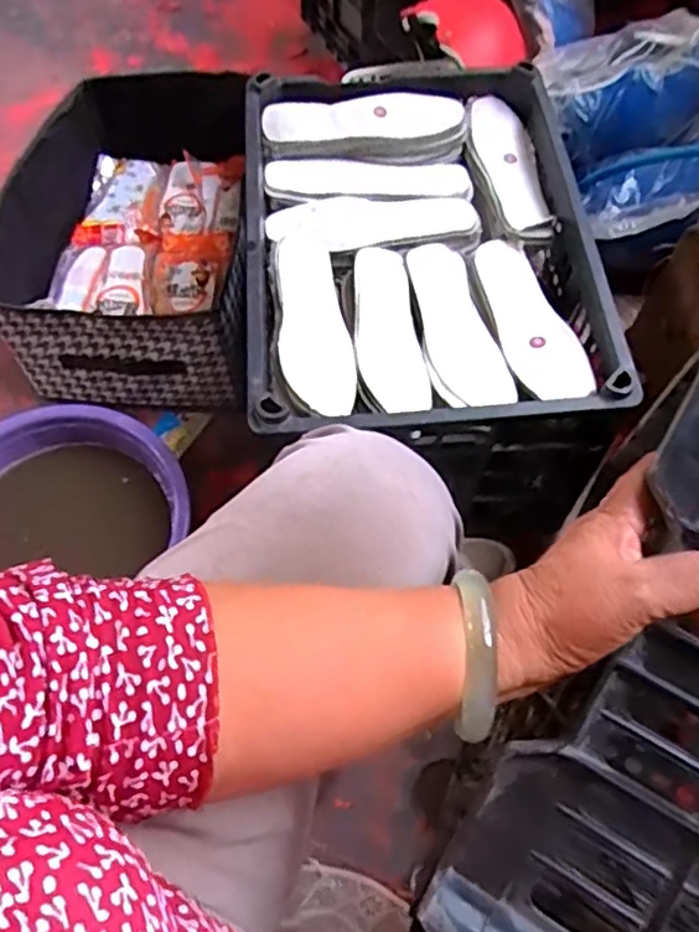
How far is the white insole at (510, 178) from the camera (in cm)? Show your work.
Edges: (483, 96), (527, 243)
Real span ≈ 17.3 cm
Span in the image = √((527 − 483)² + (243 − 96)²) = 153 px
Focal length ≈ 730 px
Depth = focal length × real span ÷ span in the image = 730 × 17.3 ÷ 153 = 82.5 cm
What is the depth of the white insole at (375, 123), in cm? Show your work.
Edges: (261, 127), (465, 127)
Real span ≈ 23.6 cm
Span in the image = 465 − 261 = 204 px
Depth = focal length × real span ÷ span in the image = 730 × 23.6 ÷ 204 = 84.5 cm
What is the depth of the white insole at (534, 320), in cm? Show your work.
Edges: (481, 244), (570, 399)
Real span ≈ 18.0 cm
Span in the image = √((570 − 481)² + (399 − 244)²) = 179 px
Depth = focal length × real span ÷ span in the image = 730 × 18.0 ÷ 179 = 73.4 cm
